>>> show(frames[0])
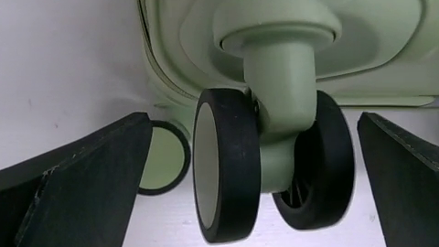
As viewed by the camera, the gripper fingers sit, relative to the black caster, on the left.
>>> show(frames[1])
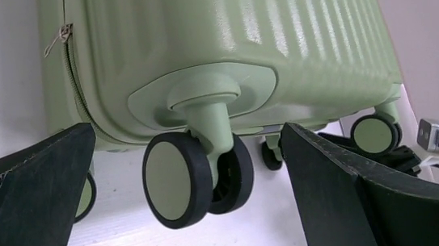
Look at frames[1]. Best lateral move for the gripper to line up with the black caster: left.
